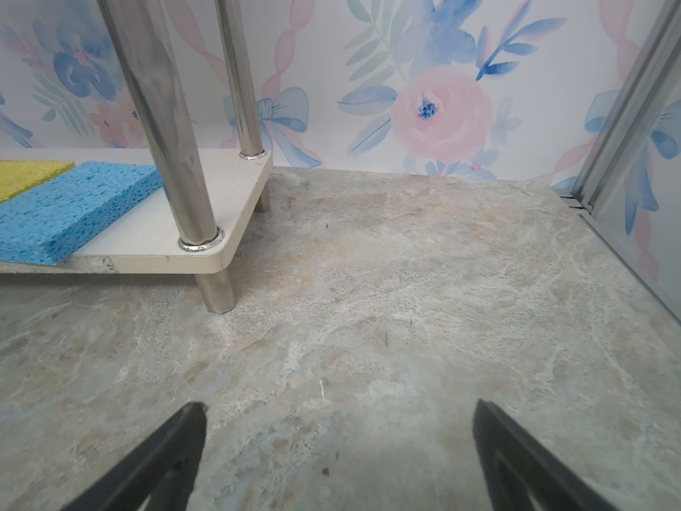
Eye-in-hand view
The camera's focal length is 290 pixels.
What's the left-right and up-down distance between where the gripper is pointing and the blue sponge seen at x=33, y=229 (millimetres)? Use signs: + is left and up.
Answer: [198, 18]
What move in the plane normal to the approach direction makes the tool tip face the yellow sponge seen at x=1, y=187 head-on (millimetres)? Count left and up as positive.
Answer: [276, 29]
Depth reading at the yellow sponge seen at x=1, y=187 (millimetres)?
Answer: 236
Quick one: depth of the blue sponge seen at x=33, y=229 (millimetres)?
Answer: 187
